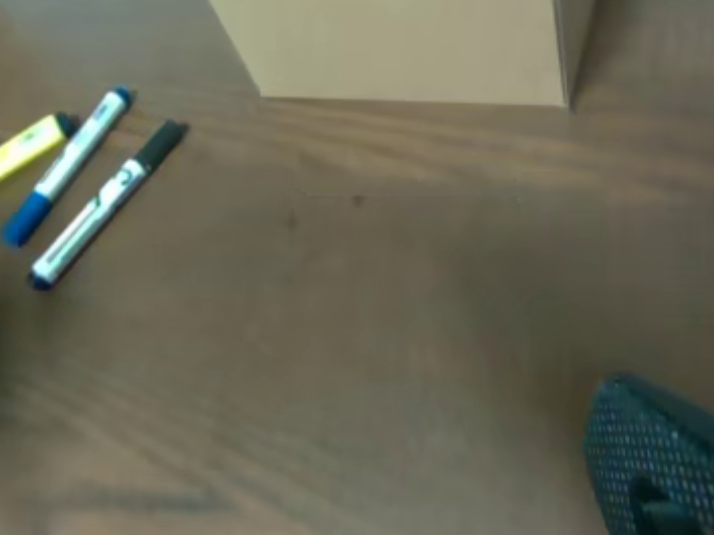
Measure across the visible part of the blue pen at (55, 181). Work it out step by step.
Real span ~ 13.7 cm
Endpoints: (8, 244), (124, 89)
Span in pixels = sqrt((124 - 8)**2 + (244 - 89)**2) = 194 px
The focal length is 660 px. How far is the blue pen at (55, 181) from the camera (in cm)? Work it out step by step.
Depth = focal length * real span / span in pixels = 660 * 13.7 / 194 = 46.6 cm
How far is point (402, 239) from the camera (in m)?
0.327
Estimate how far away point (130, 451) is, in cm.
31.6
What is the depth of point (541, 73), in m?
0.323
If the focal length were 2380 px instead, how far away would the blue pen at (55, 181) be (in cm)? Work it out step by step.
Depth = focal length * real span / span in pixels = 2380 * 13.7 / 194 = 168.1 cm
